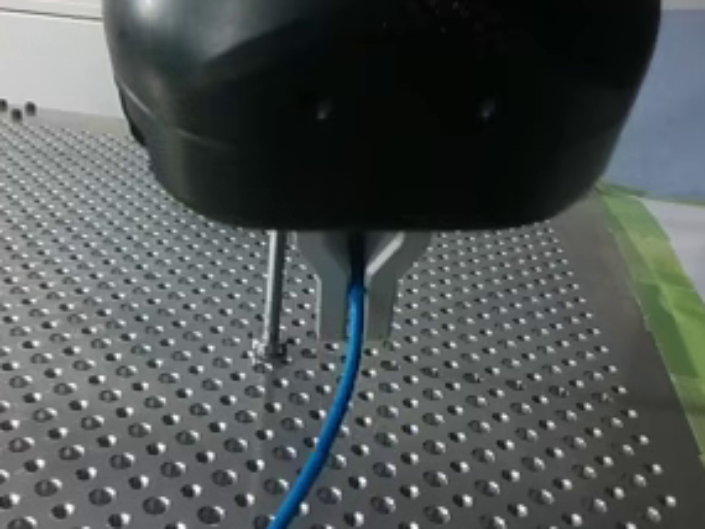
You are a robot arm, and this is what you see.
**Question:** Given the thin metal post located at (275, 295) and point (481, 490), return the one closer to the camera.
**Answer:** Should be point (481, 490).

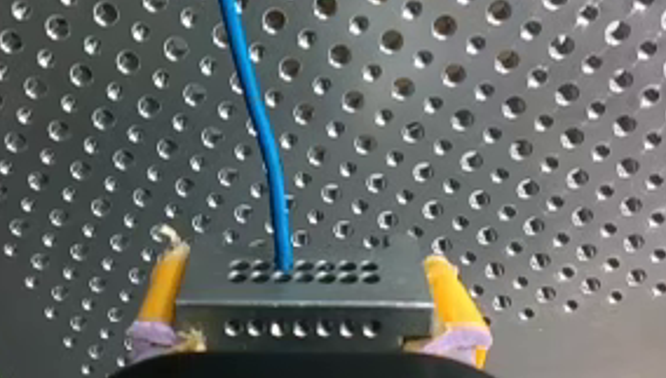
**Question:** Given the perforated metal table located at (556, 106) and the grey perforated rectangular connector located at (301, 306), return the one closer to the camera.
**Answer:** Should be the grey perforated rectangular connector.

